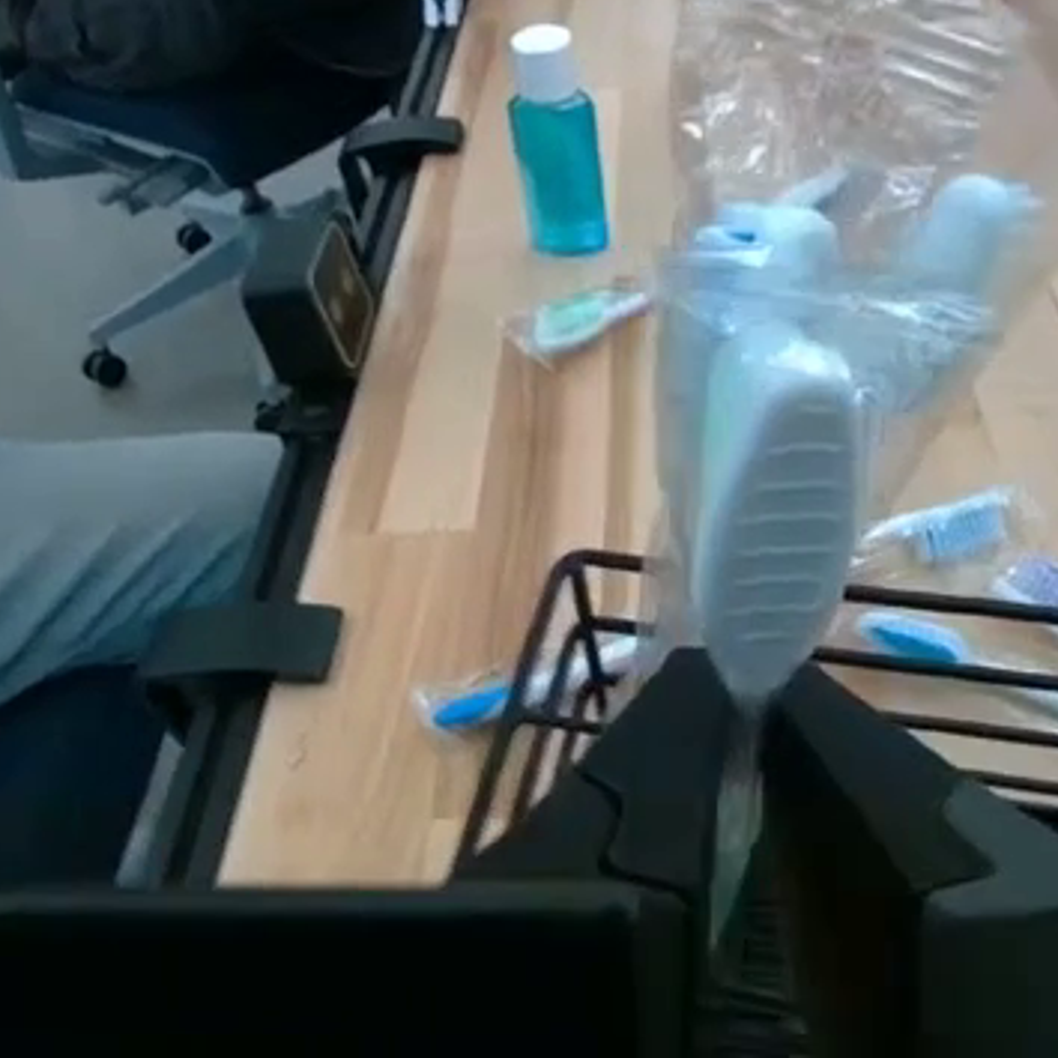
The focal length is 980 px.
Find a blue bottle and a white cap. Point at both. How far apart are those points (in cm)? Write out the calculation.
Blue bottle: at (548, 112), depth ≈ 37.4 cm
White cap: at (542, 43), depth ≈ 36.1 cm
Difference in the image plane ≈ 2.0 cm
Depth difference = 37.4 - 36.1 = 1.3 cm
Total distance = sqrt(difference in the image plane^2 + depth difference^2) = sqrt(2.0^2 + 1.3^2) = 2.4 cm
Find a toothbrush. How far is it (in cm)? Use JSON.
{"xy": [907, 638], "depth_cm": 27.8}
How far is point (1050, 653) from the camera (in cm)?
27.4
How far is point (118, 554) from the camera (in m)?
0.65
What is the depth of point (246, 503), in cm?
69.5
